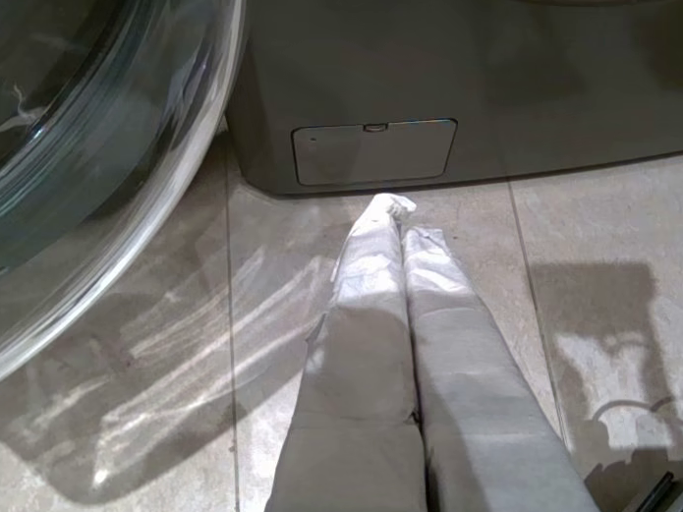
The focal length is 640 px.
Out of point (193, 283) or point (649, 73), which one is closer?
point (649, 73)

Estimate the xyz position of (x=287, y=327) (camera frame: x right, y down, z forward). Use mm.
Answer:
(-60, 79, 706)

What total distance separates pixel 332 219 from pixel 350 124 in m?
0.159

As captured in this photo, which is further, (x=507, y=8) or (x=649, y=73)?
(x=649, y=73)

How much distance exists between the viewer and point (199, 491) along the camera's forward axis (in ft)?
2.091

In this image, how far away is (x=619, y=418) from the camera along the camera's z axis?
66.1 cm

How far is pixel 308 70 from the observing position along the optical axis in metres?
0.547

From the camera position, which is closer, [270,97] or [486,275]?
[270,97]

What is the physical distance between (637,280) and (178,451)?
1.761ft

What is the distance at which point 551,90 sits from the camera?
0.610m

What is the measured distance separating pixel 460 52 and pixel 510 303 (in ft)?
0.970

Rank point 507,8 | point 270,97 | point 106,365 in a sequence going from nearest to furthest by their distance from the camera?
point 507,8 → point 270,97 → point 106,365

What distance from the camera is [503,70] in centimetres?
57.1

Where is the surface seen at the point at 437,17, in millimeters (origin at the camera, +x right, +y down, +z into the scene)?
(75, -186, 502)

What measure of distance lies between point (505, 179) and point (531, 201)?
4.1 centimetres

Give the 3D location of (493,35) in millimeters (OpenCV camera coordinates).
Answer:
(124, -180, 529)

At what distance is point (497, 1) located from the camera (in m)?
0.492

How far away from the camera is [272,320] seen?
0.709m

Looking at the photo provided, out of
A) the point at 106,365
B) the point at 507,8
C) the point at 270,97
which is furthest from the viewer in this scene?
the point at 106,365

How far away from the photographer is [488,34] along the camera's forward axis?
52.5cm

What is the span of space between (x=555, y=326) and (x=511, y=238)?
4.50 inches

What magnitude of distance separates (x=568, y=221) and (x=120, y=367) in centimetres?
53.6

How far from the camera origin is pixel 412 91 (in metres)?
0.587
